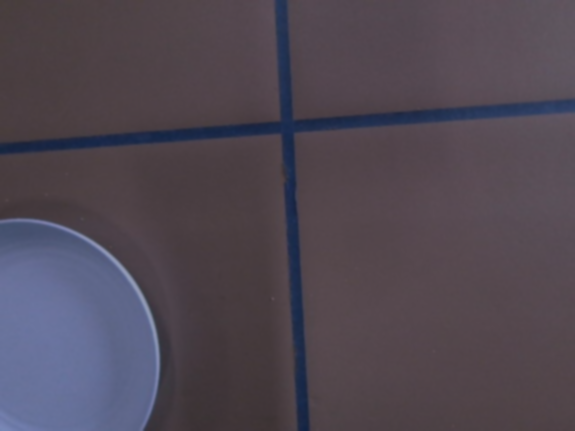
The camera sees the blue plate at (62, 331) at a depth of 365 mm.
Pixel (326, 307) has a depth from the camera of 347 mm.
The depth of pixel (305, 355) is 351 mm.
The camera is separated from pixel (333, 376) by 350 mm.
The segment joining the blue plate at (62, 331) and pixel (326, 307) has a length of 232 mm.
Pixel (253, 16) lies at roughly 338 mm from the camera.
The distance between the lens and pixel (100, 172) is 358 mm.
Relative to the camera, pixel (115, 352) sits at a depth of 359 mm.
